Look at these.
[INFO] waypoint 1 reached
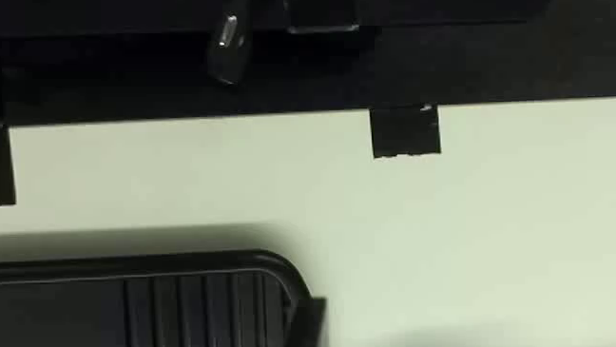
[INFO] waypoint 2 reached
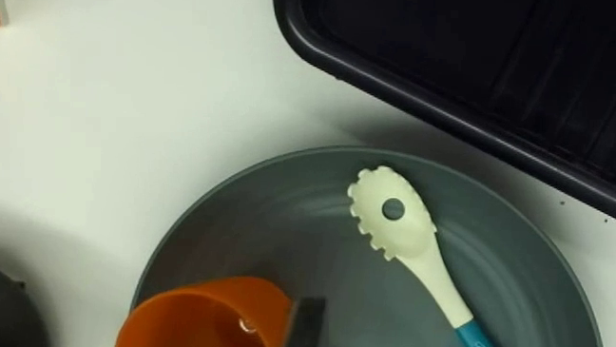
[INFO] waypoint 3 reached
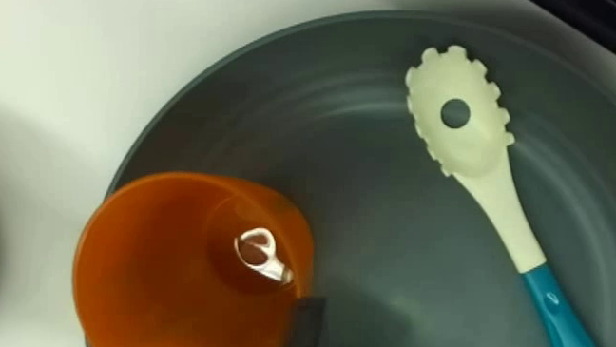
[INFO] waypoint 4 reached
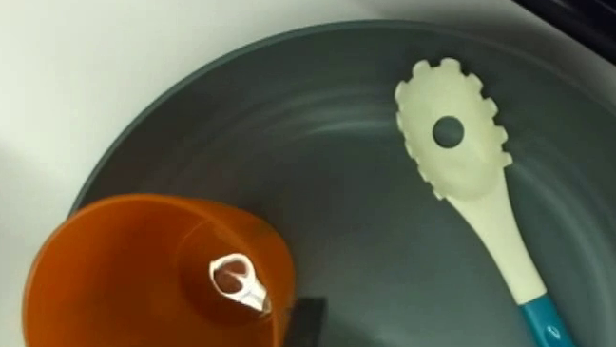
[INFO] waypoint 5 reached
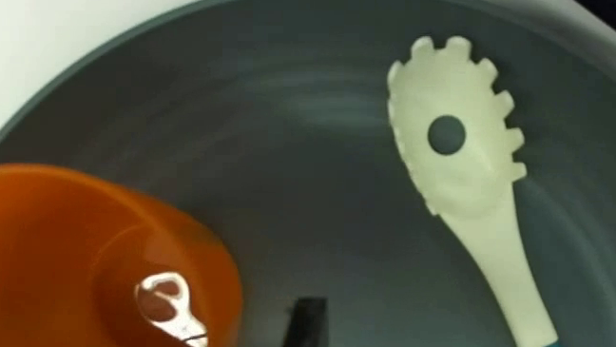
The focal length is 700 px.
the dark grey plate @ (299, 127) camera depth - 21.8 cm.
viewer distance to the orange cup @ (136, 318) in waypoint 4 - 25.2 cm.
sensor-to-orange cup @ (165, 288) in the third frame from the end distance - 27.4 cm.
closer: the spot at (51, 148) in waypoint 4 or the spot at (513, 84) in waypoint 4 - The spot at (513, 84) in waypoint 4.
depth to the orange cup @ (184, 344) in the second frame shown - 36.4 cm.
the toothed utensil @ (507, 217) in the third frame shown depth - 27.5 cm.
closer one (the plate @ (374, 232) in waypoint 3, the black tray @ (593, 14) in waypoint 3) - The black tray.
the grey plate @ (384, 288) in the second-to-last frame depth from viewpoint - 27.3 cm.
